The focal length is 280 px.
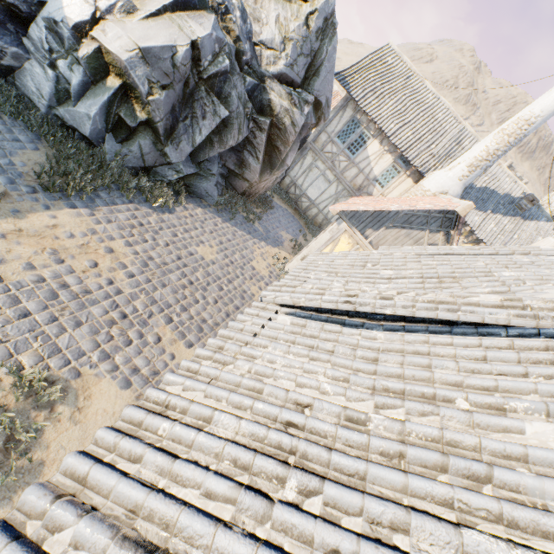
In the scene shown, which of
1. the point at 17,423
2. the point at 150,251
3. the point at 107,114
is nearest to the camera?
the point at 17,423

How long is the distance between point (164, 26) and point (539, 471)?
10.4m

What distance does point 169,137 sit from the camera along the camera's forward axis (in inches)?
325

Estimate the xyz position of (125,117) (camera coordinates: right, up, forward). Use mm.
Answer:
(-4141, 4353, 7551)

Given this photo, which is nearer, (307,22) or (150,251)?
(150,251)

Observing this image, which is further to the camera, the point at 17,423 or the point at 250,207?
the point at 250,207

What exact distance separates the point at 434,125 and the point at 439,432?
16443 mm

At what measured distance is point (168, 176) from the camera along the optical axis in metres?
8.64

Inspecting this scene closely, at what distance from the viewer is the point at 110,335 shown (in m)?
5.04

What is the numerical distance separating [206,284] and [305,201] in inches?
406

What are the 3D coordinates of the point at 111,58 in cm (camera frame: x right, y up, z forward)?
(-415, 547, 693)

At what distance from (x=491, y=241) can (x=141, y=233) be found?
14627mm

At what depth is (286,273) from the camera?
35.0 feet

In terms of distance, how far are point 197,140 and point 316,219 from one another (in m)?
8.97

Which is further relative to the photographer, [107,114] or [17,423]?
[107,114]

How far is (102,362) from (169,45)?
25.3 feet

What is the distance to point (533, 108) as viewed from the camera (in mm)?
10617

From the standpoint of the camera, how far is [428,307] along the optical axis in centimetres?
279

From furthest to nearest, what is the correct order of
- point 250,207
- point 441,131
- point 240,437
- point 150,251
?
point 441,131
point 250,207
point 150,251
point 240,437

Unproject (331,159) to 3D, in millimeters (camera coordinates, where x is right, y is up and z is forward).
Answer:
(2933, 6259, 14781)

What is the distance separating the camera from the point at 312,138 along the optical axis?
1488cm

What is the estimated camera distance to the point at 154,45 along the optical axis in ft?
22.8

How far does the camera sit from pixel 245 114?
30.9 feet
